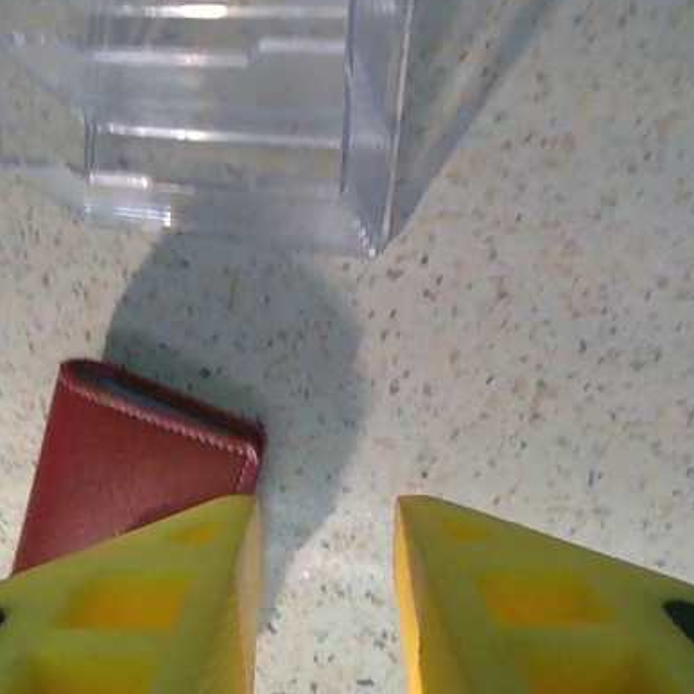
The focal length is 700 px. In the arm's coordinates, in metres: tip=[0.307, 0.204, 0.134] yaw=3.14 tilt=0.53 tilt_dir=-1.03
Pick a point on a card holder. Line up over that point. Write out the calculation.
Card holder: at (137, 452)
Spot straight below the gripper: (443, 381)
Error right in the image: about -0.092 m
Error up in the image: about -0.023 m
Image right, in the arm's axes = (cos(yaw), sin(yaw)) = (cos(3.14), sin(3.14)) = (-1.000, 0.002)
Image up, in the arm's axes = (-sin(yaw), cos(yaw)) = (-0.002, -1.000)
Move = error right * image right + error up * image up = -0.092 * (-1.000, 0.002) + (-0.023) * (-0.002, -1.000) = (0.092, 0.023) m
Goal = tip + move = (0.307, 0.204) + (0.092, 0.023) = (0.399, 0.227) m
Length of the move = sqrt(0.092^2 + 0.023^2) = 0.095 m
Lined up before the move (within 0.02 m)? 0.095 >= 0.02, so no
